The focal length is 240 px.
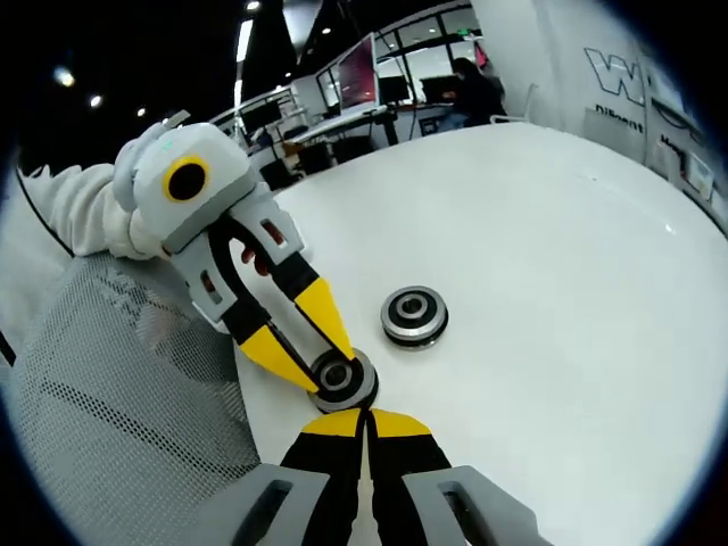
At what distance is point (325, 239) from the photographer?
280 millimetres

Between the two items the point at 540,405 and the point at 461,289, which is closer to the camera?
the point at 540,405

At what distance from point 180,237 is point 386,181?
0.330 meters

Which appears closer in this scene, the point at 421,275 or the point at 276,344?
the point at 276,344

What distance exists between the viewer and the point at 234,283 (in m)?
0.135

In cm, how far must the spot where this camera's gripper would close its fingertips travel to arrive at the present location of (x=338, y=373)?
2.6

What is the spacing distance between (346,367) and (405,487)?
88 millimetres

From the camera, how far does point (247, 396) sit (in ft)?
0.509

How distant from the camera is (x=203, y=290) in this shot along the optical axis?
0.407 ft

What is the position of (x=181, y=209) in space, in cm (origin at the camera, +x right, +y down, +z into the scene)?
(-10.7, -4.6, 10.3)

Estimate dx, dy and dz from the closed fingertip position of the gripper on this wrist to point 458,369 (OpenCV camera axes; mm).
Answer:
(52, -14, 7)

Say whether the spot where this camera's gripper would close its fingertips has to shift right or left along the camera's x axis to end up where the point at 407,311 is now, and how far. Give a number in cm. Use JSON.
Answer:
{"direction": "right", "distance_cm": 2.2}

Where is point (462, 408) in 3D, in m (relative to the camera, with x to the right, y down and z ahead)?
(0.053, 0.066, 0.115)

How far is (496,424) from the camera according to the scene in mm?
102

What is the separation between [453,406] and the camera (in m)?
0.118

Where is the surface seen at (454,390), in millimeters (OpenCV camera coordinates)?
(51, 58, 124)

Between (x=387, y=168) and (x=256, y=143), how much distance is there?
3.424 m

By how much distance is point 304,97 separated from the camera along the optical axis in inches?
127.97

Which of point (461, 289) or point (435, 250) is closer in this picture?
point (461, 289)

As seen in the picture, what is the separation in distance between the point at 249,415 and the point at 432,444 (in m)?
0.137

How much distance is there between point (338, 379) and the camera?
130 mm

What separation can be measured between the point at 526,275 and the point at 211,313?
8.98 inches

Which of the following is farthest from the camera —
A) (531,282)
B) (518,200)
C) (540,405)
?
(518,200)

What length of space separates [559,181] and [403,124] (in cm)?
176.3

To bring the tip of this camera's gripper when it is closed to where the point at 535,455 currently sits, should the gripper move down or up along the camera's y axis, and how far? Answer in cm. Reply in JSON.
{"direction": "down", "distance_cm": 2.6}

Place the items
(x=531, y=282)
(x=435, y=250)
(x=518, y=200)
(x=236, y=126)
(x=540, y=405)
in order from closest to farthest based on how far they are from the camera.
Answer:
(x=540, y=405), (x=531, y=282), (x=435, y=250), (x=518, y=200), (x=236, y=126)

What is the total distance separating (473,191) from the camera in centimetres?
28.2
